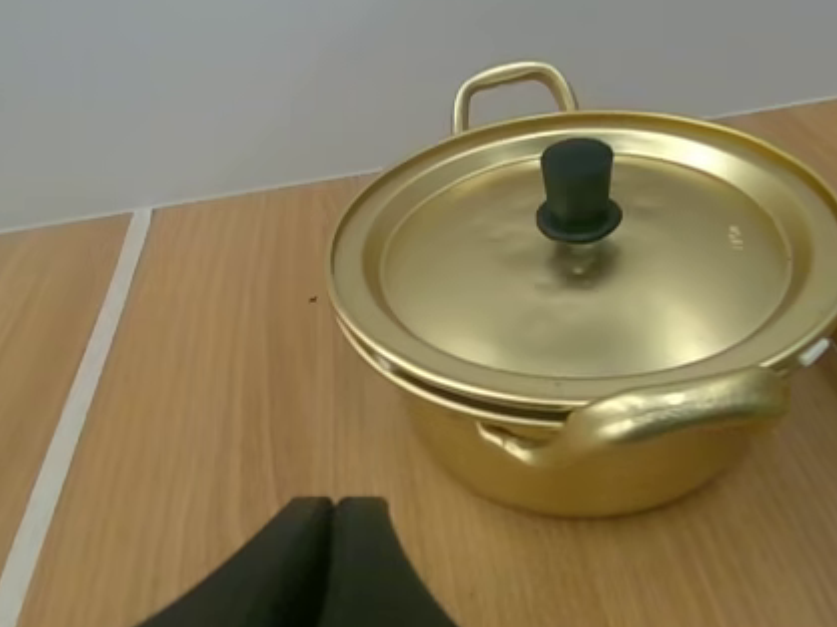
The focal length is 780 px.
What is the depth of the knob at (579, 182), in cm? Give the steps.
Physical size ≈ 3.3 cm
Endpoints: (579, 139), (579, 243)
Apparent size = 243 − 139 = 104 px
Depth = focal length × physical size ÷ apparent size = 780 × 3.3 ÷ 104 = 24.8 cm
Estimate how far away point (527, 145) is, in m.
0.32
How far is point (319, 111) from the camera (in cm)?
44.3
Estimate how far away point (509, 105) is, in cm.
45.0
